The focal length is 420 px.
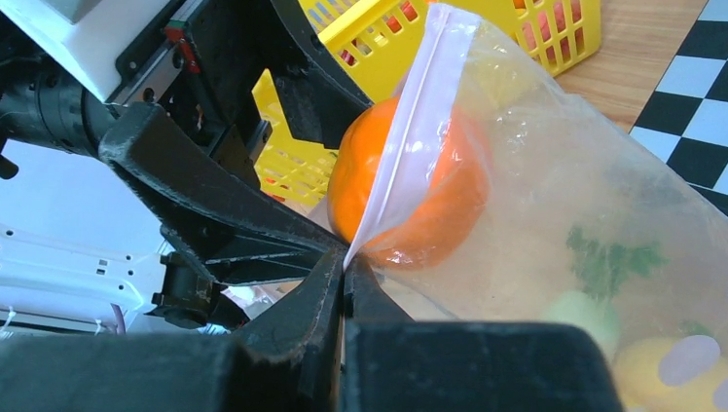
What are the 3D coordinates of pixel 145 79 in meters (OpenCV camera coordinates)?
(-0.074, -0.043, 0.140)

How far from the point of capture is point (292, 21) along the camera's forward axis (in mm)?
184

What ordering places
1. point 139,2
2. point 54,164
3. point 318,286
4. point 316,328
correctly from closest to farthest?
point 316,328
point 318,286
point 139,2
point 54,164

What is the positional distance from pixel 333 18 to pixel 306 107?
0.461 meters

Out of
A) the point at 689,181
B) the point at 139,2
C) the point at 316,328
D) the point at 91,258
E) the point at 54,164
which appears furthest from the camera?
the point at 54,164

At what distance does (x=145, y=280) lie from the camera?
0.472 meters

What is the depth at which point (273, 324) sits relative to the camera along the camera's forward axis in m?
0.083

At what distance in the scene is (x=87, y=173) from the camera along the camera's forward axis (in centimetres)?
69.3

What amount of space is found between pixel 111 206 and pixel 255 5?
694 millimetres

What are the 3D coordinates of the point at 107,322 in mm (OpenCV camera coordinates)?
(-438, 200, 705)

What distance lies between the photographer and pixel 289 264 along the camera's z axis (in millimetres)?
189

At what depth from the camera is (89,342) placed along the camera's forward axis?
0.033 m

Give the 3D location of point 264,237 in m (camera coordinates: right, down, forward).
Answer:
(-0.042, 0.013, 0.174)

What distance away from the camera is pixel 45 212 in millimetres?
675

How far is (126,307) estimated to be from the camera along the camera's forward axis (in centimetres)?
46.7

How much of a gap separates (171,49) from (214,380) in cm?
14.5

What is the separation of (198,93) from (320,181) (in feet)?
1.098

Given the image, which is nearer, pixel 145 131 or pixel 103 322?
pixel 145 131

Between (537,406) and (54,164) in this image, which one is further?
(54,164)

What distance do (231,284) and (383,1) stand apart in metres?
0.228

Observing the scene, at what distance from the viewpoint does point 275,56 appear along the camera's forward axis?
198 millimetres

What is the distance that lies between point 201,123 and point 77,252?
0.359m

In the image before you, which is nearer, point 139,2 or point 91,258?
point 139,2
